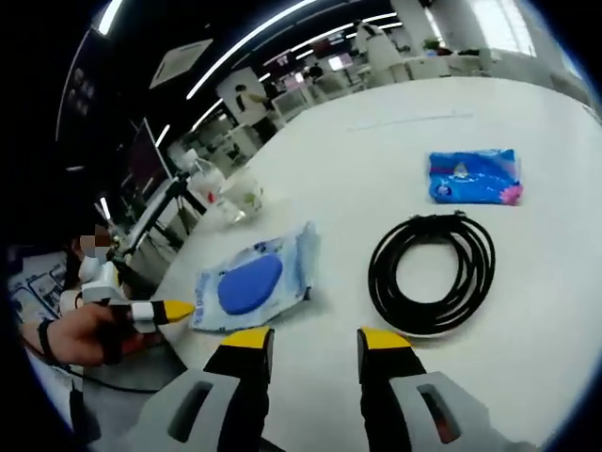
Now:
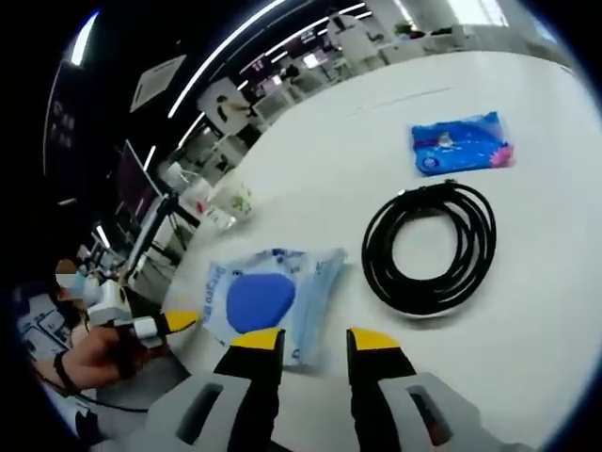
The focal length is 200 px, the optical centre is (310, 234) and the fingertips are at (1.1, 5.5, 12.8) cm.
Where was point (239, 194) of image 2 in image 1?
[252, 191]
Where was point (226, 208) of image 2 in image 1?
[237, 202]
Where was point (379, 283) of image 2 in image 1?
[380, 300]
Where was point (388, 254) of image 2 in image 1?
[392, 273]
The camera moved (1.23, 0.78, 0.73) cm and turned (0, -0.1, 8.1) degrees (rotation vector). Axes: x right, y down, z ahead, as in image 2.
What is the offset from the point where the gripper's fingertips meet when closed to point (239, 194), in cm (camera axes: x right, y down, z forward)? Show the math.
Match in image 1: (252, 191)
Lens distortion: small
Corrected for the turn = (252, 191) rotated by (0, 0.1, -8.1) degrees = (247, 200)
Shift in x = 247 − 239 = 8 px, too small to triangulate
Estimated depth ≈ 32.0 cm
Right of the camera ≈ -12.1 cm
Down from the camera ≈ -6.9 cm
Offset = (right, down, depth) − fingertips = (-12.1, -6.9, 32.0) − (1.1, 5.5, 12.8) = (-13.2, -12.4, 19.2) cm
Between the fingers? no
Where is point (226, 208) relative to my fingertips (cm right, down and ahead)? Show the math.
Match in image 1: (237, 202)
Lens distortion: small
Corrected for the turn = (237, 202) rotated by (0, 0.1, -8.1) degrees = (234, 213)
Shift in x = 234 − 226 = 8 px, too small to triangulate
Estimated depth ≈ 32.2 cm
Right of the camera ≈ -14.6 cm
Down from the camera ≈ -4.5 cm
Offset = (right, down, depth) − fingertips = (-14.6, -4.5, 32.2) − (1.1, 5.5, 12.8) = (-15.7, -10.0, 19.4) cm
Between the fingers? no
